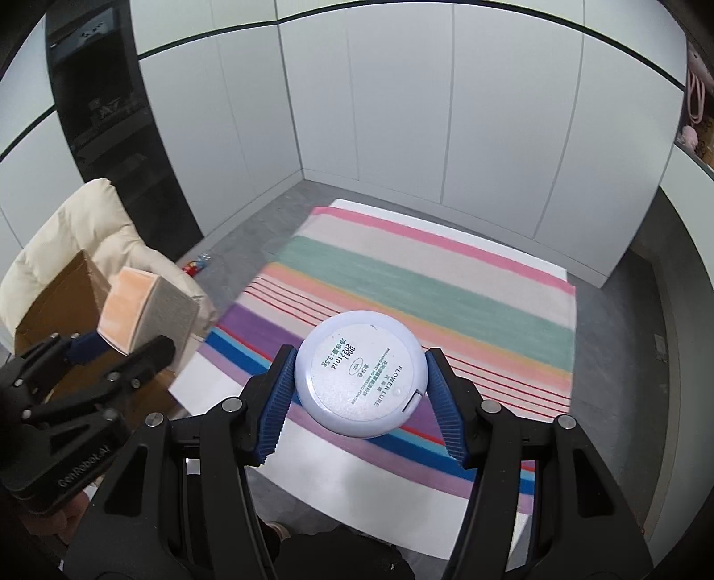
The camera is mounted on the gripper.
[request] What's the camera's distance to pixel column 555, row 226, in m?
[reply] The depth is 0.937m.
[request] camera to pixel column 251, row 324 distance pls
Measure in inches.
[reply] It's 16.6in away.
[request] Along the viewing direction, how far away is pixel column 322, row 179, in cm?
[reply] Roughly 157.9cm from the viewpoint.
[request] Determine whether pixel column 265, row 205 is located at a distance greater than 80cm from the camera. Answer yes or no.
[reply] Yes.
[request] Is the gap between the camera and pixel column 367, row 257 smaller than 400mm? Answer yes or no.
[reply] No.
